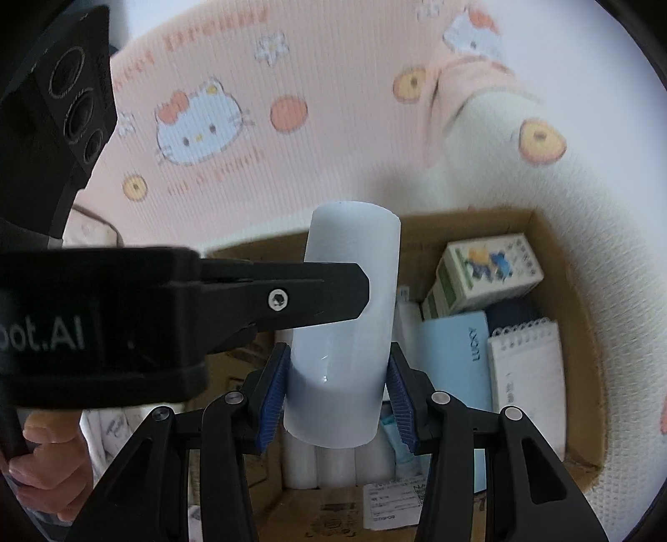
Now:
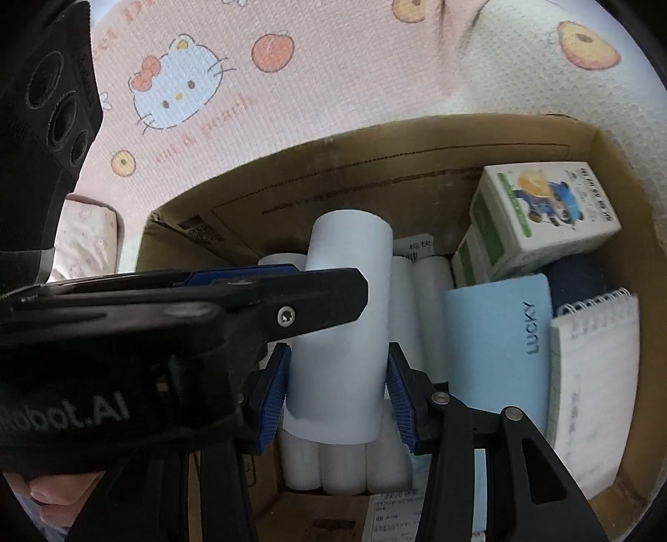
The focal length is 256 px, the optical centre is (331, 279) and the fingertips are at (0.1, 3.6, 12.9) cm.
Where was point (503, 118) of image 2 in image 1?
[462, 212]
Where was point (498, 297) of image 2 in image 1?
[451, 326]
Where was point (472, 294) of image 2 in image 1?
[434, 325]
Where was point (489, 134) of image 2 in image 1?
[452, 221]
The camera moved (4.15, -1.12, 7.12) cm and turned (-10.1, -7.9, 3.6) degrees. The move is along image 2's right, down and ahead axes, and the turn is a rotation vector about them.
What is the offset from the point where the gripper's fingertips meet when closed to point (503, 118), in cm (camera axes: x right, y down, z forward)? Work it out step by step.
Same point in image 1: (462, 212)
Lens distortion: too large to triangulate
Depth ≈ 11.0 cm
Right of the camera ≈ 10.9 cm
Down from the camera ≈ -10.2 cm
Offset = (right, down, depth) − fingertips = (10.9, -10.2, 11.0) − (0.1, 3.6, 12.9) = (10.8, -13.8, -1.9) cm
Between the fingers? no
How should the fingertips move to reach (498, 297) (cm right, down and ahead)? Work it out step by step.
Same point in image 1: (451, 326)
Lens distortion: too large to triangulate
Depth ≈ 11.7 cm
Right of the camera ≈ 9.0 cm
Down from the camera ≈ 1.0 cm
Offset = (right, down, depth) − fingertips = (9.0, 1.0, 11.7) − (0.1, 3.6, 12.9) = (8.9, -2.6, -1.2) cm
Between the fingers? no
